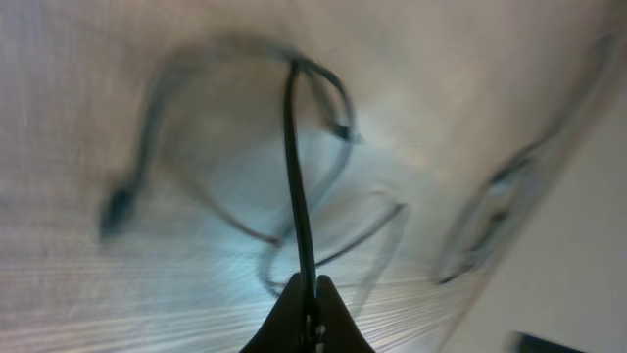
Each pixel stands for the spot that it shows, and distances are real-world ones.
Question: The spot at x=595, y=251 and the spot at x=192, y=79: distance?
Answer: 81.4 cm

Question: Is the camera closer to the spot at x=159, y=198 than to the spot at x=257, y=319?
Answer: Yep

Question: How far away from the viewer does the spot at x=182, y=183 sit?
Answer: 14.2 cm

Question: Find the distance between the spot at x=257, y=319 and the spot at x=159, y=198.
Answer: 13.1 cm

